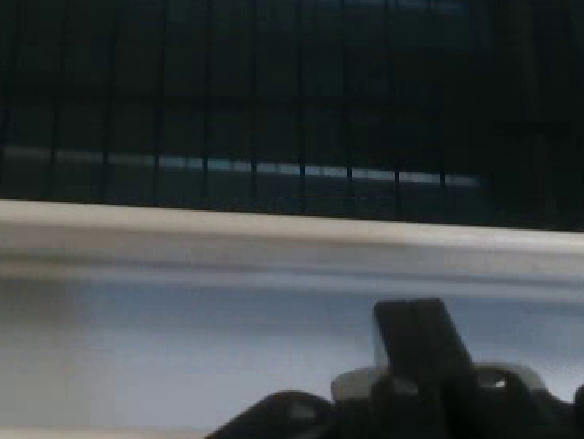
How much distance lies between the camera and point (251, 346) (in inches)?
18.42

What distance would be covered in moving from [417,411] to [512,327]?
384 mm

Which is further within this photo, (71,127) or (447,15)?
(447,15)

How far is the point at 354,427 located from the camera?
13.6 centimetres

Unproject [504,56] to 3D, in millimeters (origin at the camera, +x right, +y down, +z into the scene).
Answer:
(117, -90, 533)

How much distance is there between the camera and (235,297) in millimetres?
476

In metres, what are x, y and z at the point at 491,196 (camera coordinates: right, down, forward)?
(0.104, -0.012, 0.503)

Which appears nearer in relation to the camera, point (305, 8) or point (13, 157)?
point (13, 157)

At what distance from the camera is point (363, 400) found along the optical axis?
5.60 inches

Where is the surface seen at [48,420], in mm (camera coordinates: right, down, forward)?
(-111, 92, 435)

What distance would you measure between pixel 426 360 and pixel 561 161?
37.6 cm

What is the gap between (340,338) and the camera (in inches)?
18.82

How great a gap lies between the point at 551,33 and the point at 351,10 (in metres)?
0.107

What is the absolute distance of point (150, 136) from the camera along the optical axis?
480 mm

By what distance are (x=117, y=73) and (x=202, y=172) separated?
6.9 centimetres

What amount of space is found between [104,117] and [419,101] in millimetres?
167

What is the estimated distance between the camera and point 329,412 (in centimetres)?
13.4

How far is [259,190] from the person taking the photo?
483 millimetres

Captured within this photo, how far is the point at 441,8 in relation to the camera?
53.7cm

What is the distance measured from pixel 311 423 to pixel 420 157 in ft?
1.261
